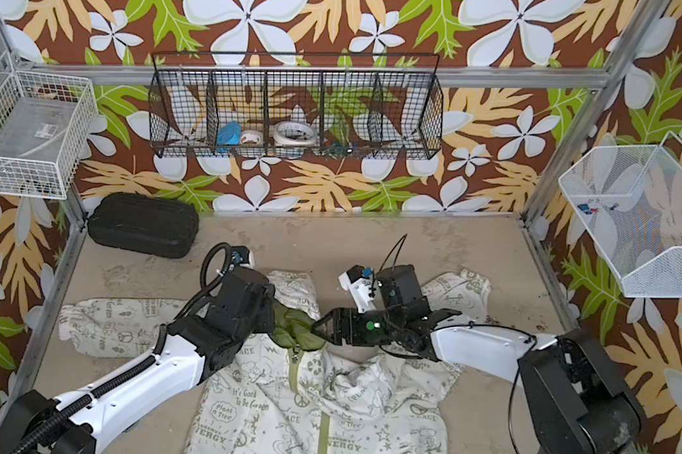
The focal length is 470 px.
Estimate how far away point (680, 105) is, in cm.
80.3
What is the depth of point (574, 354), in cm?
54.2
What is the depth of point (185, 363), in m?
0.570
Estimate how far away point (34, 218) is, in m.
1.068
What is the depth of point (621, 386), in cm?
50.4
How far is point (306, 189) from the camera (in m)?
1.226
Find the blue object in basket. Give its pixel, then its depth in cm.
(229, 135), 94.7 cm
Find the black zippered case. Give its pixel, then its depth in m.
(127, 222), 1.144 m
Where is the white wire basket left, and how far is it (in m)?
(27, 133), 0.879 m
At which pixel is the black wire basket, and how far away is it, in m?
(245, 106), 0.997 m
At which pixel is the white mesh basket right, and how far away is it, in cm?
(664, 222), 82.9 cm
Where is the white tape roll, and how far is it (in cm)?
(287, 133), 100.4 cm
